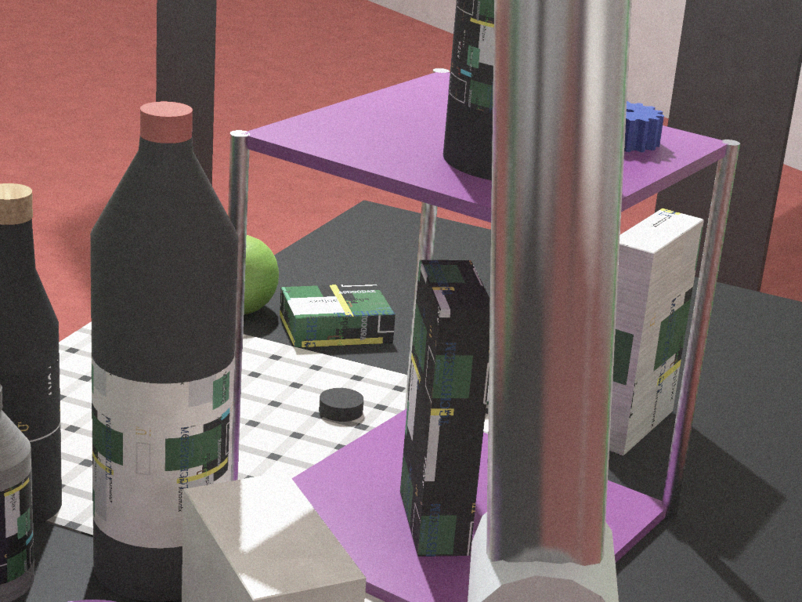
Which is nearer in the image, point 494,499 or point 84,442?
point 494,499

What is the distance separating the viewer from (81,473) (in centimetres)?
109.6

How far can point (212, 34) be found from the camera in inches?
97.71

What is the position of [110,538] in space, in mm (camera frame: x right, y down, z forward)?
(-183, 150, 951)

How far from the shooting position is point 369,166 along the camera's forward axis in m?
0.890

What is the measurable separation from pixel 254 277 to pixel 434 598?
0.450 m

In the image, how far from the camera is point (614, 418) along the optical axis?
1176 mm

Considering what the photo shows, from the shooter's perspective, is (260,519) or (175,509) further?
(175,509)

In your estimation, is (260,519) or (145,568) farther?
(145,568)

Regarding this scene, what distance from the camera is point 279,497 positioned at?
899 millimetres

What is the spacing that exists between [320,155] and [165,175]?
0.095m

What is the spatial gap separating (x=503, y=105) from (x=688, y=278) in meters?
0.635

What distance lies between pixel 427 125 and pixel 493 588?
0.398m

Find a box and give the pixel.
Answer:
(651, 321)

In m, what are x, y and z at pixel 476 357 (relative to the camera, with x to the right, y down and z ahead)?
(0.048, 0.036, 0.956)

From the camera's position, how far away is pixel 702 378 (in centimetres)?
132.3

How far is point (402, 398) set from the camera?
1.242m

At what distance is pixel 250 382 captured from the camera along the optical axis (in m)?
1.248
